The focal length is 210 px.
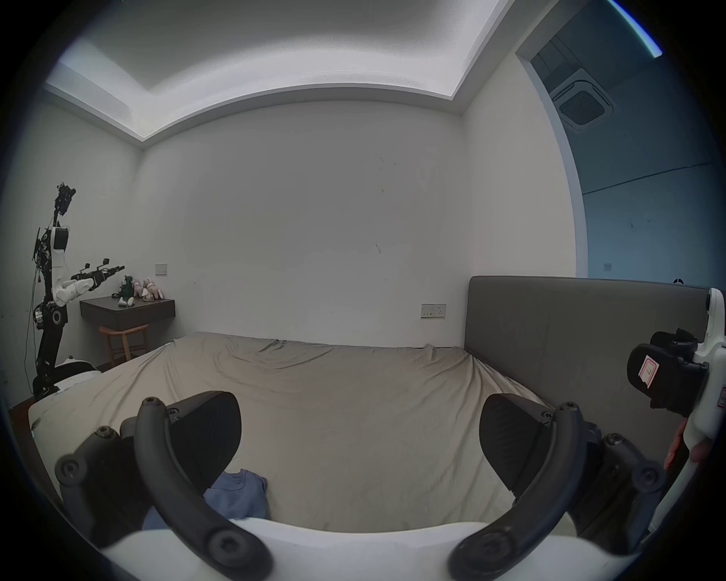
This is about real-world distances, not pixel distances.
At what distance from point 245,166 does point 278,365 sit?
1410 millimetres

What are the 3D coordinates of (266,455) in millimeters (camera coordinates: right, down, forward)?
(-254, 429, 416)

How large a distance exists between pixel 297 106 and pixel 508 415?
201.3 cm

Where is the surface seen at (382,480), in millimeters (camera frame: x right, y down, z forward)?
(44, 445, 375)

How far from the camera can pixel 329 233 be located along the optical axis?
133.7 centimetres

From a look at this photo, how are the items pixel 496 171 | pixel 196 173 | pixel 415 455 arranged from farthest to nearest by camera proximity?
pixel 196 173, pixel 496 171, pixel 415 455

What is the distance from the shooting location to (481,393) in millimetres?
756

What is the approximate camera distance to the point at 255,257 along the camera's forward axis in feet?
4.359

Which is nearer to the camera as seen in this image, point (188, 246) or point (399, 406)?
point (399, 406)

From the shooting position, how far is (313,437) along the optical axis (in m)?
0.524

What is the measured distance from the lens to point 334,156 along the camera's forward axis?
1.295m

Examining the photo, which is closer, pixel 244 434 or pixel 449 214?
pixel 244 434

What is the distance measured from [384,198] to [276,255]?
2.632ft

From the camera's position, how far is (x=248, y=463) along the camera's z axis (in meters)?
0.373

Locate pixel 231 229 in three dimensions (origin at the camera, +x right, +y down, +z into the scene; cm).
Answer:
(-93.8, -44.0, 130.4)

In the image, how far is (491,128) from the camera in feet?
3.177

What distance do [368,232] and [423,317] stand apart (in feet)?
2.195

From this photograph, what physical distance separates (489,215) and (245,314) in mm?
1762

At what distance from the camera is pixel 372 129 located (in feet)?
4.221

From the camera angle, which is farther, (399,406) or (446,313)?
(446,313)

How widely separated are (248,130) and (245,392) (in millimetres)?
1823

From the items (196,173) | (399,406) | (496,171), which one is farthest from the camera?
(196,173)

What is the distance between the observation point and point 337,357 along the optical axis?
1169mm
